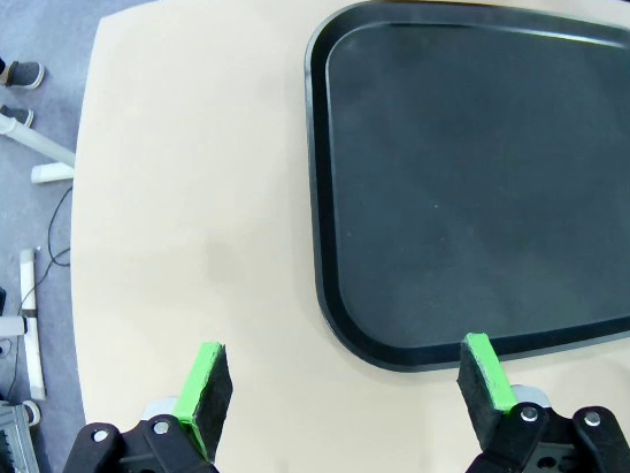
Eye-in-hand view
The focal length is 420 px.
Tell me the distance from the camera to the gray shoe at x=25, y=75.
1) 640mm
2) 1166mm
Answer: 2) 1166mm
